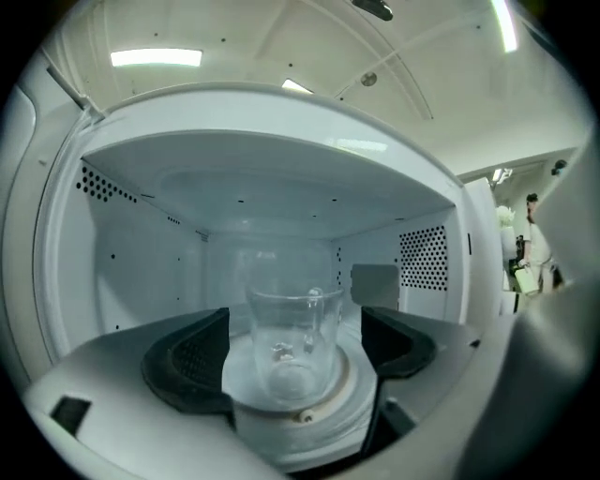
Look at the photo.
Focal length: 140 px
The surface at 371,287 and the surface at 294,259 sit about 17.0cm from each other.
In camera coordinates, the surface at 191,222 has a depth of 19.4cm.
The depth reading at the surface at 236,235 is 28.2cm.
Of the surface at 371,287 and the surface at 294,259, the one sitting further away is the surface at 294,259.
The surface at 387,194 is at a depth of 9.5cm.
